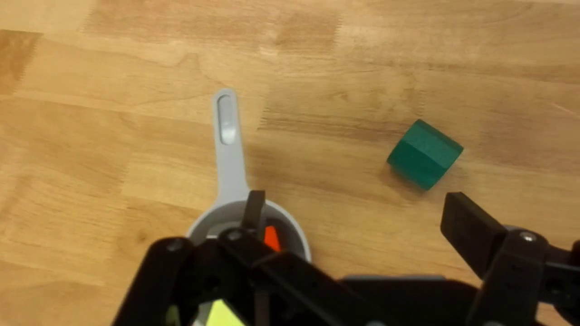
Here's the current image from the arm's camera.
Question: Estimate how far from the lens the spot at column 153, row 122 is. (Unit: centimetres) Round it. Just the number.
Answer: 31

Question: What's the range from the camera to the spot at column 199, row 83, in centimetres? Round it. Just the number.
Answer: 31

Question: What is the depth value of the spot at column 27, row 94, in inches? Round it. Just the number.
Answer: 13

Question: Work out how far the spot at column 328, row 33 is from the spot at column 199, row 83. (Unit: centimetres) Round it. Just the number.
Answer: 13

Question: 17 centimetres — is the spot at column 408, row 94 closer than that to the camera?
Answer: No

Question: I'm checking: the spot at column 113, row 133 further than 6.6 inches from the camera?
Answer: Yes

